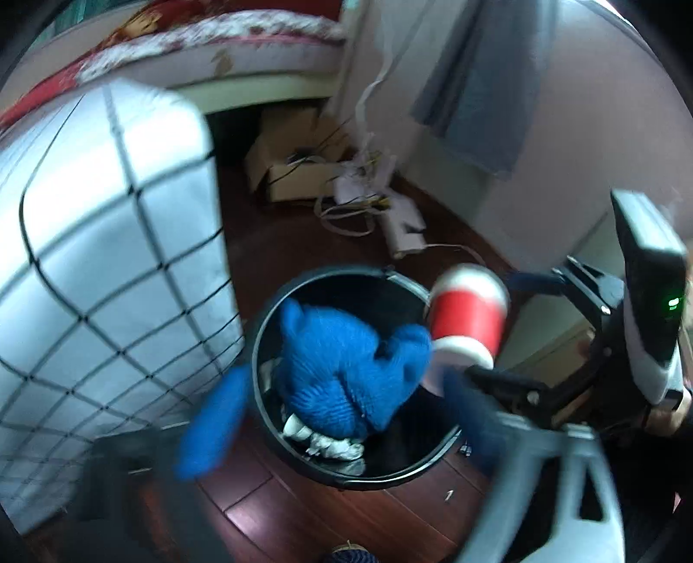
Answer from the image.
Determine whether the white power strip at (x=403, y=230) is positioned at a distance of less than 1400 millimetres from the camera. Write 1 for yes and 0 for no. Don't guess: give N/A if it isn't shown.
1

how far behind the point at (x=203, y=264), depth-wise, is the point at (x=439, y=106) (millimeters)?
By about 353 millimetres.

Where in the image do you see the cardboard box, and how far from the camera (in millimeters)? Don't guess: give N/A if it isn't shown.
(x=295, y=169), 660 millimetres

